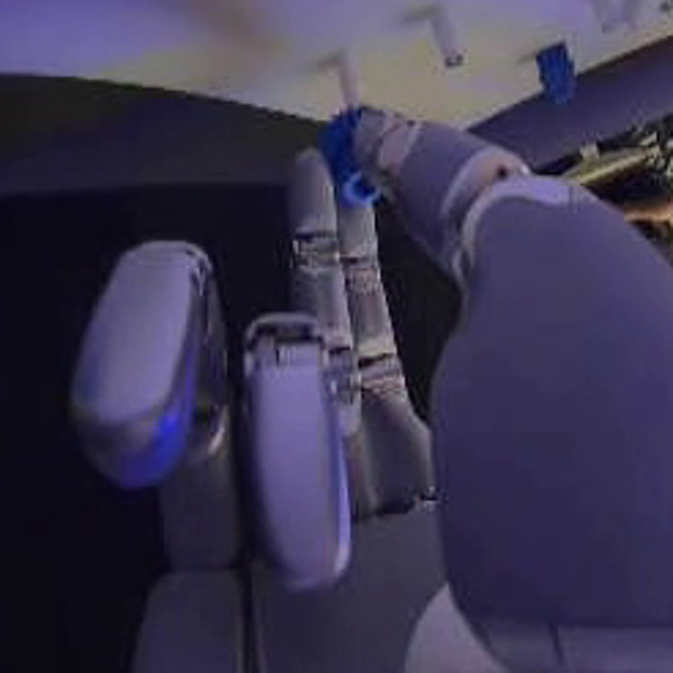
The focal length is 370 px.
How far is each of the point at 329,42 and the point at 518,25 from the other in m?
0.090

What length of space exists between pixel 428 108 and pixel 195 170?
5.56 inches

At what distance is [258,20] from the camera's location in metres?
0.101

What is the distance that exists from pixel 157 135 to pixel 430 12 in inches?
5.04

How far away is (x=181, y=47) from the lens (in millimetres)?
101

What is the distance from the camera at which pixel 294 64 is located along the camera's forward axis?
129mm

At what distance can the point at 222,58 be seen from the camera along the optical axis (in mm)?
113

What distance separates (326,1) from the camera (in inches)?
3.97

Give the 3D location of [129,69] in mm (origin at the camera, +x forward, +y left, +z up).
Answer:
(100, 71, 65)

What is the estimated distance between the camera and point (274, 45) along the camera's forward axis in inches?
4.54

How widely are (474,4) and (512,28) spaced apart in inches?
1.38

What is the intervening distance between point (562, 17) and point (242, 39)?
0.479 feet

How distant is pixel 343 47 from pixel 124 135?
101 mm

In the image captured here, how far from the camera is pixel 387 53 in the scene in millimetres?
138

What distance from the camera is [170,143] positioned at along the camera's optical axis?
16.7cm

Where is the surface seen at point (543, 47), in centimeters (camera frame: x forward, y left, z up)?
(15.3, -10.6, 12.8)

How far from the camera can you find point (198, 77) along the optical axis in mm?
118

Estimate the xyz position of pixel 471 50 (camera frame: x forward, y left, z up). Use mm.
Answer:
(148, -60, 112)
